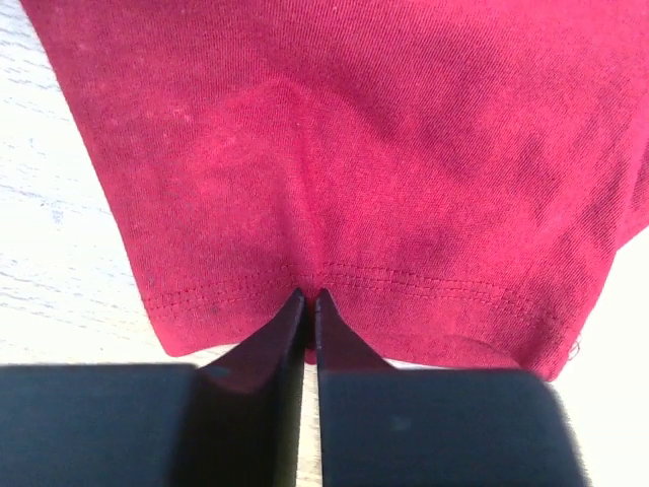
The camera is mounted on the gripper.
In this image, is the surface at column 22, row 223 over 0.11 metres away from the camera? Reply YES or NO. YES.
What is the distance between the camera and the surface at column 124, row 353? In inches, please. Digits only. 6
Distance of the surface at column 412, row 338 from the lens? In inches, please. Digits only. 6
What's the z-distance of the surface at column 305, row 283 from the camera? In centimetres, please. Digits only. 14
